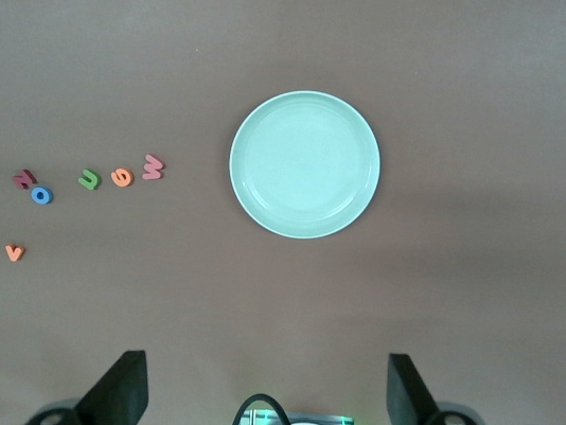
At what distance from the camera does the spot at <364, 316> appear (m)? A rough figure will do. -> 0.63 m
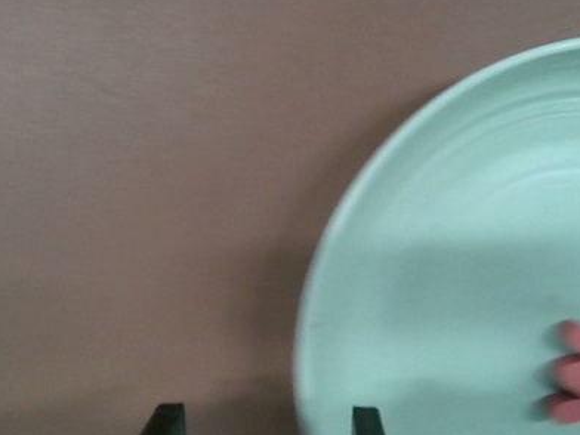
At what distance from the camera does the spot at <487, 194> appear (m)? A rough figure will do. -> 0.19 m
